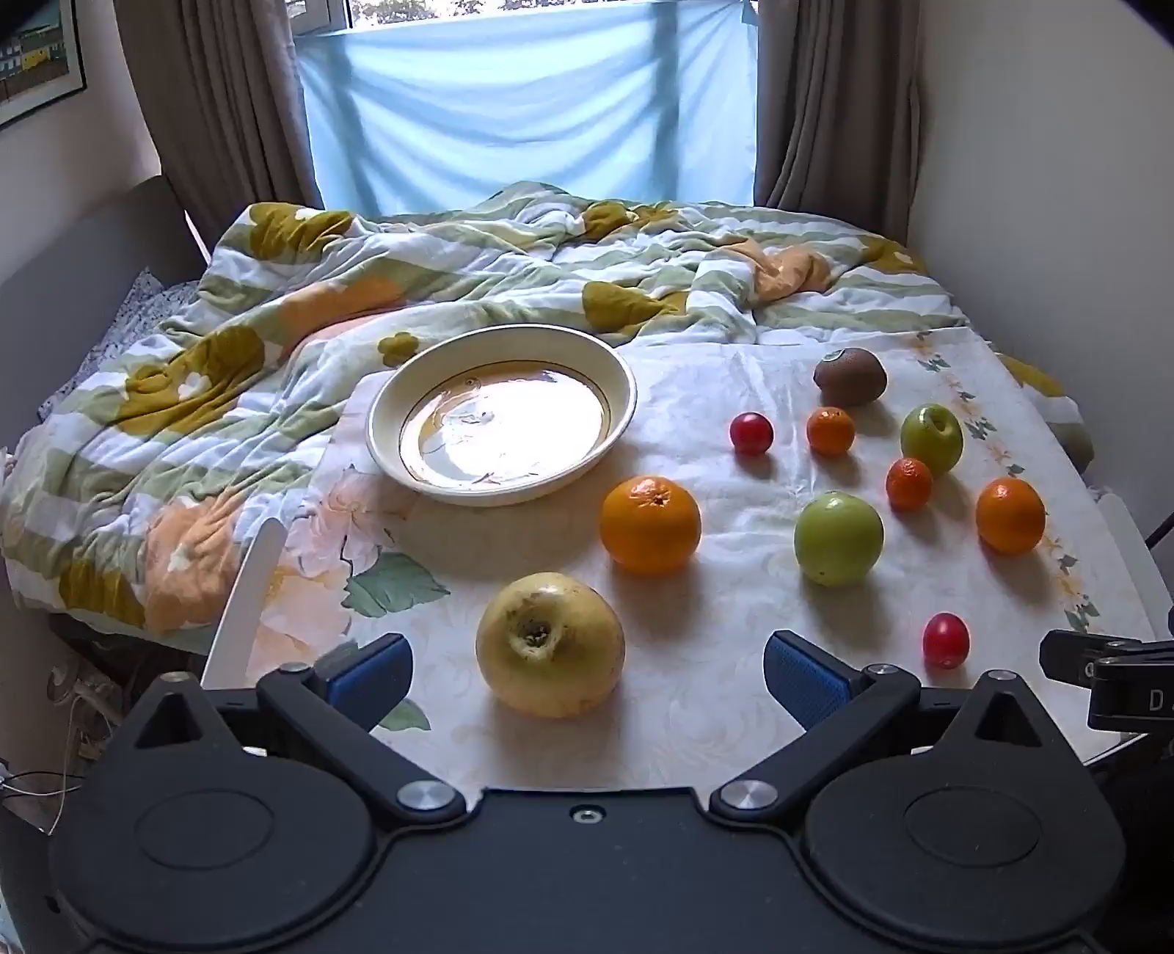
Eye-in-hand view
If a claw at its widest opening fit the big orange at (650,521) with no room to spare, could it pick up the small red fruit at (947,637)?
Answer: yes
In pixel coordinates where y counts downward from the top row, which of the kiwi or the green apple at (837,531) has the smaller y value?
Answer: the kiwi
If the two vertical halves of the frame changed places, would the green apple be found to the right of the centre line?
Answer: no
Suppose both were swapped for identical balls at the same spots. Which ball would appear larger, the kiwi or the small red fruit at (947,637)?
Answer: the small red fruit
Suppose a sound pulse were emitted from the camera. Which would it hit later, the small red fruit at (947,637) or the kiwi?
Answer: the kiwi
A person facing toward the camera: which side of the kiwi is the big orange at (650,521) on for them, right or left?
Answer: right
